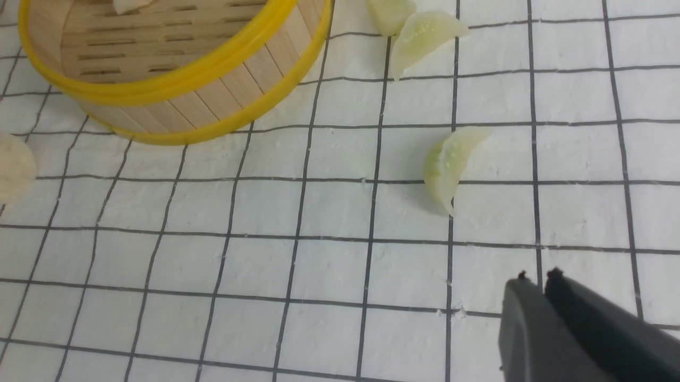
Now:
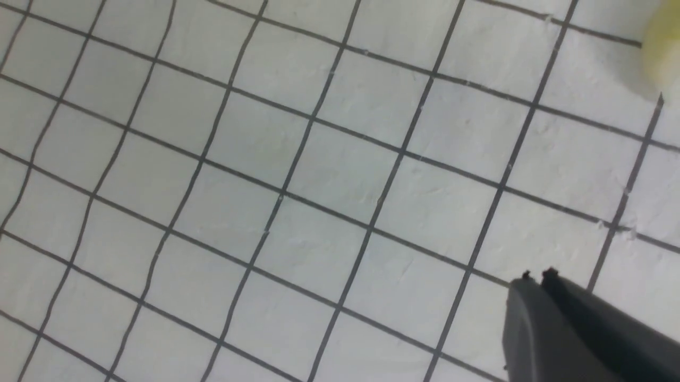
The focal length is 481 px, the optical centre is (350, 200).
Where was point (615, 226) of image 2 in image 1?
[450, 311]
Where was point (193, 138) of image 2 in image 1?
[123, 339]
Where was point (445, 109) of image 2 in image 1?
[310, 260]
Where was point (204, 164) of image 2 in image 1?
[135, 358]
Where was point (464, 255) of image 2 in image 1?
[351, 367]
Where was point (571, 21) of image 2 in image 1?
[378, 178]
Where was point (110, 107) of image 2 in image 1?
[52, 334]
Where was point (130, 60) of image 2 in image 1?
[65, 292]
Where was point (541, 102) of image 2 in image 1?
[374, 237]
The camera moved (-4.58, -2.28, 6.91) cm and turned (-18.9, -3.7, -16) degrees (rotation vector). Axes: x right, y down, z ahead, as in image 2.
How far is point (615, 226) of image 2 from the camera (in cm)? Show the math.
In image 1: (450, 311)
Lens distortion: small
Corrected for the turn = (450, 311) rotated by (18.9, 3.7, 16) degrees = (467, 180)
Parallax in x = 467 - 615 = -148 px
Pixels from centre = 467 - 350 = 117 px
Depth = (focal length * move right - pixels from centre * move ahead) / parallax = (481 * (-4.58) - 117 * 6.91) / (-148) = (-2202.98 - 808.47) / (-148) = -3011.45 / (-148) = 20.3 cm
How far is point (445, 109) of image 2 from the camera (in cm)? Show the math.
In image 1: (310, 260)
Lens distortion: small
Corrected for the turn = (310, 260) rotated by (18.9, 3.7, 16) degrees = (348, 92)
Parallax in x = 348 - 445 = -97 px
Pixels from centre = 348 - 350 = -2 px
Depth = (focal length * move right - pixels from centre * move ahead) / parallax = (481 * (-4.58) - (-2) * 6.91) / (-97) = (-2202.98 - (-13.82)) / (-97) = -2189.16 / (-97) = 22.6 cm
